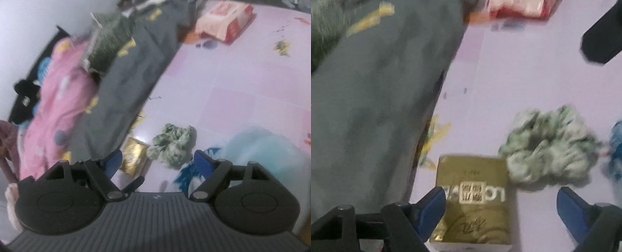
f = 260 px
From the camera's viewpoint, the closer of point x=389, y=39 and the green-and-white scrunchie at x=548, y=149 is the green-and-white scrunchie at x=548, y=149.
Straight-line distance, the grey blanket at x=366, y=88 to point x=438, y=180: 13cm.
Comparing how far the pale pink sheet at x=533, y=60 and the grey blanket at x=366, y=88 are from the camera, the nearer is the grey blanket.
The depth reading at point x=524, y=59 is 35cm.
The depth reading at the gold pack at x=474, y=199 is 18cm.
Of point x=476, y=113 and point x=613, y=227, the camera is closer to point x=613, y=227.
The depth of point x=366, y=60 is 28cm.
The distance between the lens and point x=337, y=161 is 20cm.
